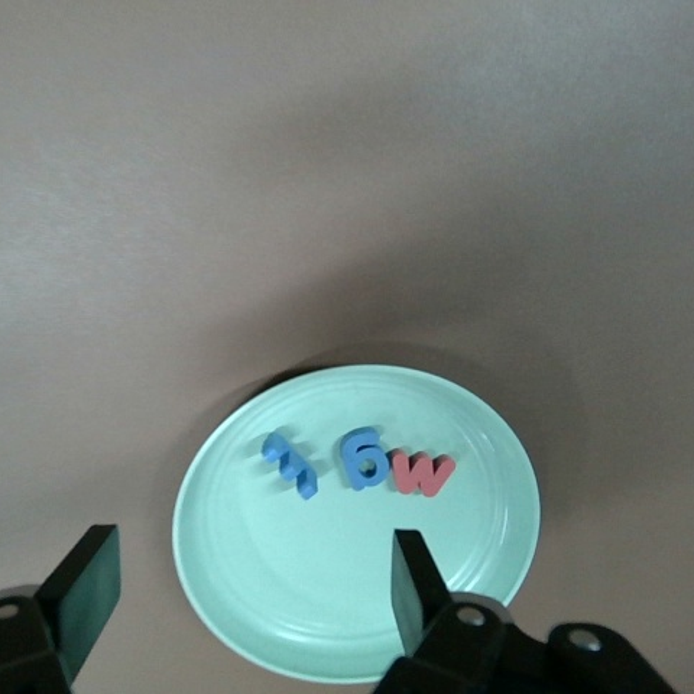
<question>If a robot sorting these two by position mixed up its rule and ordered them left-to-right instead of right-to-left, which comes first, the blue ridged letter @ 291,461 or the red m-like letter @ 421,473?</question>
<answer>the blue ridged letter</answer>
<question>A horizontal scan of the image sees the blue ridged letter @ 291,461 before the red m-like letter @ 421,473. At which edge, left or right, does the scan finish?</question>
<answer>right</answer>
<question>Scanning the camera image from right to left, does the blue rounded letter @ 366,459 show up earlier than the gripper?</question>
<answer>yes</answer>
